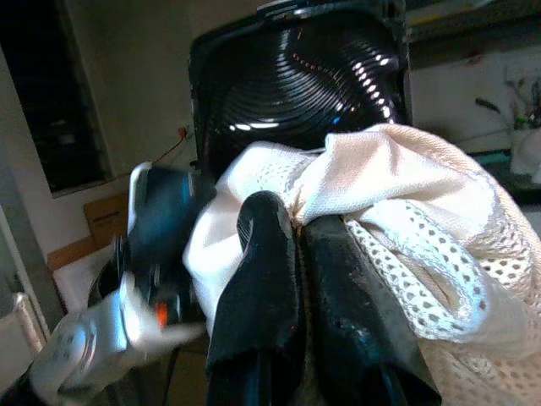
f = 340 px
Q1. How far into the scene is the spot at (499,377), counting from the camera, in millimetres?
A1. 71 millimetres

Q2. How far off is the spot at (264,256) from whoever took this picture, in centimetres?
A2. 6.5 centimetres

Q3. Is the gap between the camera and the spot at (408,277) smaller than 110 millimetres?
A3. yes

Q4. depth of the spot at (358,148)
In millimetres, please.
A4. 92 millimetres

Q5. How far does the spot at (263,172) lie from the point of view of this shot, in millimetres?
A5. 108 millimetres

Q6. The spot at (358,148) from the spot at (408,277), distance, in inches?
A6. 1.4 inches

